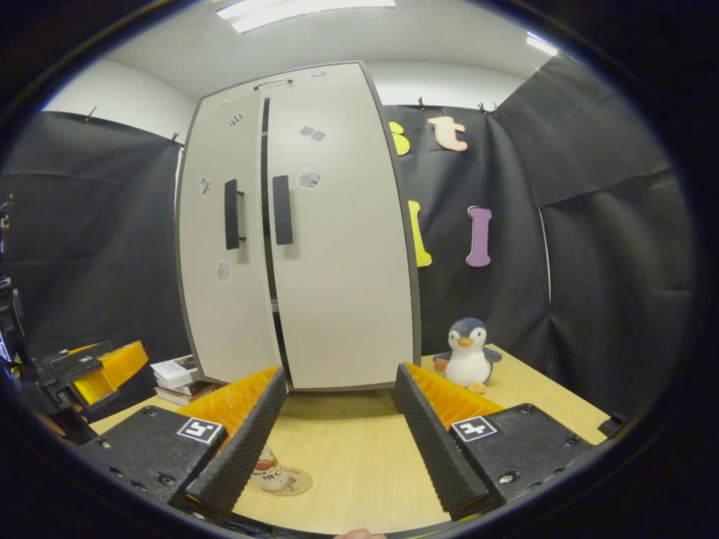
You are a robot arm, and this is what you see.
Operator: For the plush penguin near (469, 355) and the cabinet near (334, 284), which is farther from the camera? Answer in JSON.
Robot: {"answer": "plush penguin"}
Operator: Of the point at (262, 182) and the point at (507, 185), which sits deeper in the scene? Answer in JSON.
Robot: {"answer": "point at (507, 185)"}
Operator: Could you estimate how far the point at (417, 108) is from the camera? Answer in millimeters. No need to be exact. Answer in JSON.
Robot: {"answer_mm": 824}
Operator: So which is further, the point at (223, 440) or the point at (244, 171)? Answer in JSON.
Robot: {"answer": "point at (244, 171)"}
